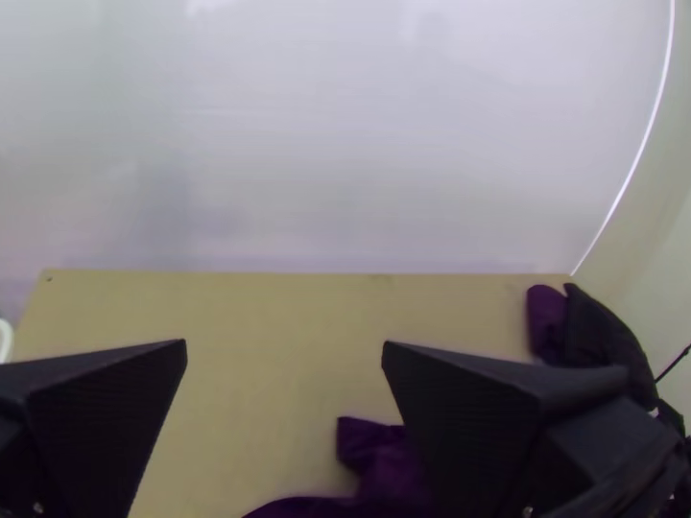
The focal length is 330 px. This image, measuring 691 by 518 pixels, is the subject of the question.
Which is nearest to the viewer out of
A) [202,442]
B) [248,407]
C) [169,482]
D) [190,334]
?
[169,482]

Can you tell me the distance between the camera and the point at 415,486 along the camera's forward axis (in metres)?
0.289

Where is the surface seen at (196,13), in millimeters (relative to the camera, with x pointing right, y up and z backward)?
(-186, 346, -332)

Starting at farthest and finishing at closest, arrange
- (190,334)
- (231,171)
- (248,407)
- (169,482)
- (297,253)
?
1. (297,253)
2. (231,171)
3. (190,334)
4. (248,407)
5. (169,482)

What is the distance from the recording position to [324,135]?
20.20 inches

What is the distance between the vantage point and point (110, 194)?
46.7 centimetres

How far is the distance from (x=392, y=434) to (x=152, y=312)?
0.356 metres

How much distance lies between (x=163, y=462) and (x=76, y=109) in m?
0.525

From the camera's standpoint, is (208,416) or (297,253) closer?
(208,416)

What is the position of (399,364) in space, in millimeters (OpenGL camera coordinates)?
(18, -32, -99)

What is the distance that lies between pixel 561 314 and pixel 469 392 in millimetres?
580

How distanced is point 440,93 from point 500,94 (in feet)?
0.457

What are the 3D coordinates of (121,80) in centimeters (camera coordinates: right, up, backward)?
(-31.6, 27.4, -35.4)

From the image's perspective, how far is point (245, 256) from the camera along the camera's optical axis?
0.636 m

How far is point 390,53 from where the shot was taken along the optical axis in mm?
445

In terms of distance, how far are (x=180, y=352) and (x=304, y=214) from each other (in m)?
0.527

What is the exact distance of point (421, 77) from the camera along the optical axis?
1.582 ft

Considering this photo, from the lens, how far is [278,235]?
2.042 feet

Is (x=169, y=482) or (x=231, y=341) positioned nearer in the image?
(x=169, y=482)

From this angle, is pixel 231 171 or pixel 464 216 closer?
pixel 231 171

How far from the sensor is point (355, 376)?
1.373 feet

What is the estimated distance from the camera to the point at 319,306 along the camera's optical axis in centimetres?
49.4

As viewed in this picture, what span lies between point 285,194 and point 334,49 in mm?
263
